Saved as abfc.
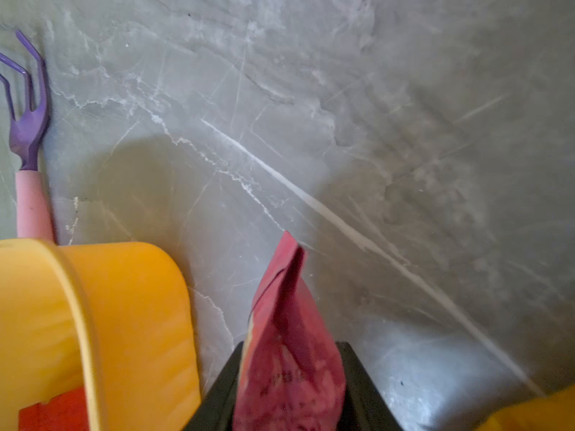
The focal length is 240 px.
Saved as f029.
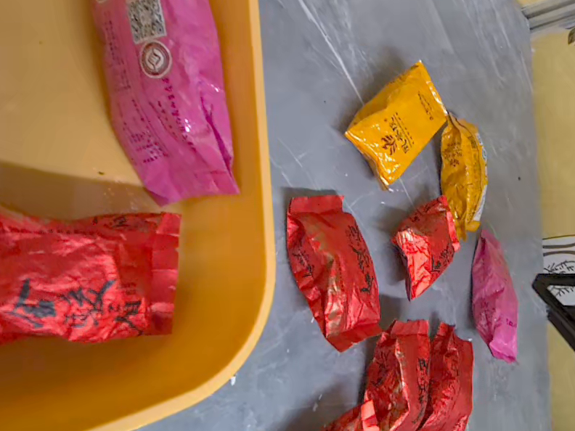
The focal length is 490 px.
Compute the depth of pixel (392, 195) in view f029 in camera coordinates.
Pixel (392, 195) in view f029 lies at roughly 0.425 meters from the camera.
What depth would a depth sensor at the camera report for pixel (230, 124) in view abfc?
The depth of pixel (230, 124) in view abfc is 0.143 meters.
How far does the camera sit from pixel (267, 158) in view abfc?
The range from the camera to pixel (267, 158) in view abfc is 0.133 meters.
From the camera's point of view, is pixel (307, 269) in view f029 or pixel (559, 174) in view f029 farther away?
Out of pixel (559, 174) in view f029 and pixel (307, 269) in view f029, the one further from the camera is pixel (559, 174) in view f029.
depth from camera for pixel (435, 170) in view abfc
The picture puts pixel (435, 170) in view abfc at a depth of 0.100 meters.
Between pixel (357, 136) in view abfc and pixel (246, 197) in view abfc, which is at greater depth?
Of pixel (357, 136) in view abfc and pixel (246, 197) in view abfc, the one with the larger depth is pixel (246, 197) in view abfc.
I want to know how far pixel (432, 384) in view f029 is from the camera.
Pixel (432, 384) in view f029 is at a depth of 0.405 meters.
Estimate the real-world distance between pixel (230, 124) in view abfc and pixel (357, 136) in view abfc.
Measured point to point, pixel (230, 124) in view abfc and pixel (357, 136) in view abfc are 0.074 meters apart.
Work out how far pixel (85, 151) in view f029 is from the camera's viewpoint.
Relative to the camera, pixel (85, 151) in view f029 sits at a depth of 0.263 meters.
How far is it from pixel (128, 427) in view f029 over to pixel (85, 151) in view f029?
Pixel (128, 427) in view f029 and pixel (85, 151) in view f029 are 0.125 meters apart.
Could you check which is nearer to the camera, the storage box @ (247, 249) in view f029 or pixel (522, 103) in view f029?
Looking at the storage box @ (247, 249) in view f029 and pixel (522, 103) in view f029, what sits nearer the lens is the storage box @ (247, 249) in view f029.
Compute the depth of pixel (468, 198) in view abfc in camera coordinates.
Pixel (468, 198) in view abfc sits 0.096 meters from the camera.
